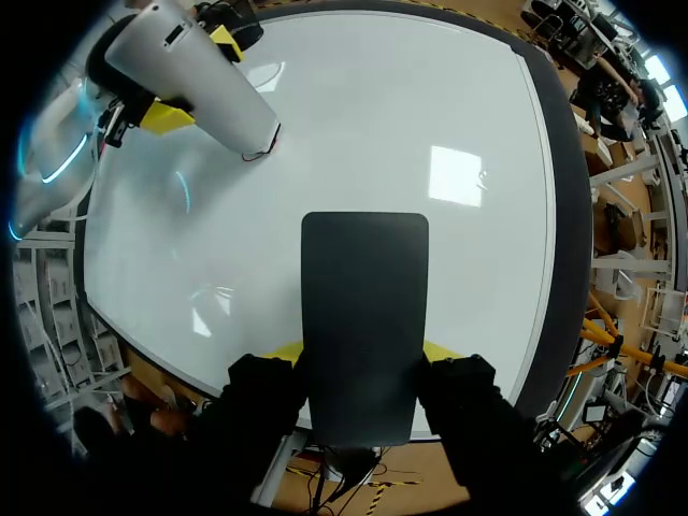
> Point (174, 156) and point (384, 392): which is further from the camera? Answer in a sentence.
Given point (174, 156) and point (384, 392), the farther one from the lens is point (174, 156).
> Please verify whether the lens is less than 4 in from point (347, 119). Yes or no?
no
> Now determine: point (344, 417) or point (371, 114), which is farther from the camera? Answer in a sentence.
In terms of distance to the camera, between point (344, 417) and point (371, 114) the larger belongs to point (371, 114).
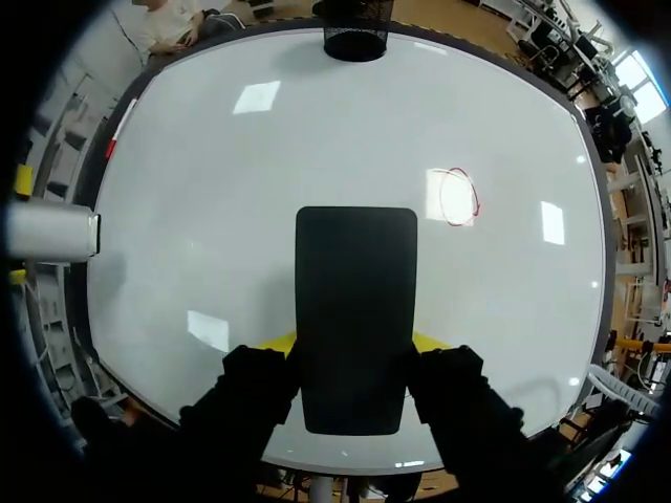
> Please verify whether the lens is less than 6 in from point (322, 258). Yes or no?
yes
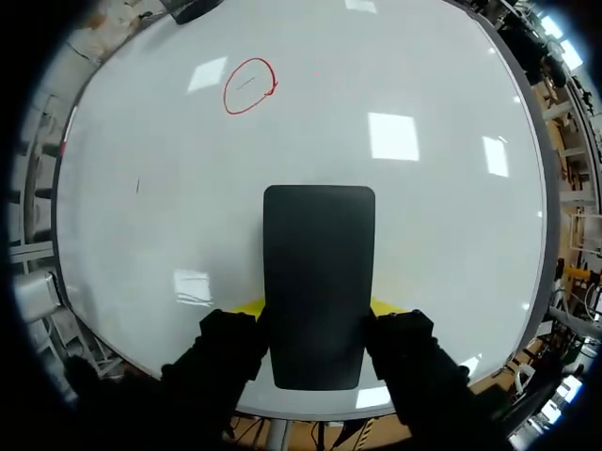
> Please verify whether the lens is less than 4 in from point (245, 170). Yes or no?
no
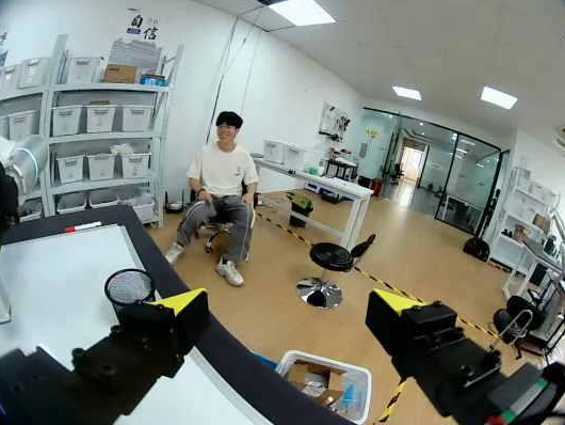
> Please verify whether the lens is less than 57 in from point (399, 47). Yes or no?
no
